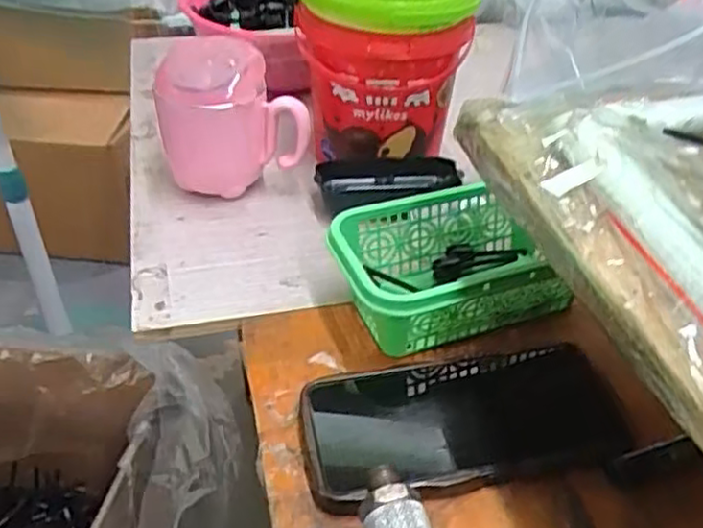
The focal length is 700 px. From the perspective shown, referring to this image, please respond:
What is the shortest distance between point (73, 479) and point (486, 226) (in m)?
0.698

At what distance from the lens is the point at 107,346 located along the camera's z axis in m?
0.783

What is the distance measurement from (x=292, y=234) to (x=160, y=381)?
0.297 metres

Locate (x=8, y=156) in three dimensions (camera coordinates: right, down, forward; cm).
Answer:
(-51.8, -16.3, 109.2)

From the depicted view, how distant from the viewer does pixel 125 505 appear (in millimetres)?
651

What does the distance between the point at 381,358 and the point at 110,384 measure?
0.479m

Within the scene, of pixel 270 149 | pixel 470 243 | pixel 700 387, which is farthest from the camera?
pixel 270 149

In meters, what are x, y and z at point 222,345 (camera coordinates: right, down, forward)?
(-0.255, 0.162, 1.414)

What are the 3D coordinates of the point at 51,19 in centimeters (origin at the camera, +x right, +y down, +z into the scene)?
(-57.9, -47.2, 139.6)

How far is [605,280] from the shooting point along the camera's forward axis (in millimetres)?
259

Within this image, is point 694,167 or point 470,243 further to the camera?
point 470,243

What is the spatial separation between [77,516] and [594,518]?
2.407 feet

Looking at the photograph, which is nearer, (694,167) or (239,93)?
(694,167)

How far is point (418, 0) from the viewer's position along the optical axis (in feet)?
1.554

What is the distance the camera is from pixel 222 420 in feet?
2.415

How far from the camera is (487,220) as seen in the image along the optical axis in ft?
1.556

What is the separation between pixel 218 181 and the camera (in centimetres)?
55.0

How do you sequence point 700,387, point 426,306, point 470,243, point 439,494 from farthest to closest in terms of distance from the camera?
1. point 470,243
2. point 426,306
3. point 439,494
4. point 700,387

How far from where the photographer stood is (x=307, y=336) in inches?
16.87

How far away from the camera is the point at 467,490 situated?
0.341 m

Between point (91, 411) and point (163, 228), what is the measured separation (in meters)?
0.400

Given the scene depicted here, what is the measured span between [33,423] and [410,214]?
621mm
